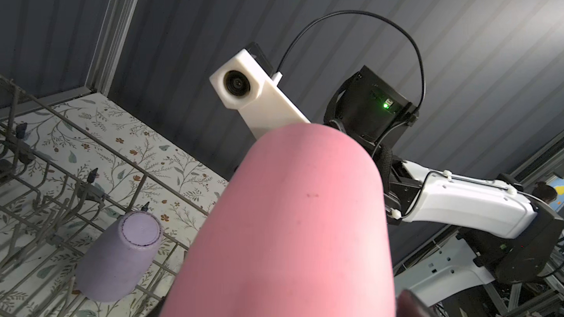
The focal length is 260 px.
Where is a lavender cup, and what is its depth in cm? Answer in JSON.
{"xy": [122, 258], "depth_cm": 30.4}
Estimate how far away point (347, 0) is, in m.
0.556
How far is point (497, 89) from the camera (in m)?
0.593
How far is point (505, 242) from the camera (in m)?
0.365
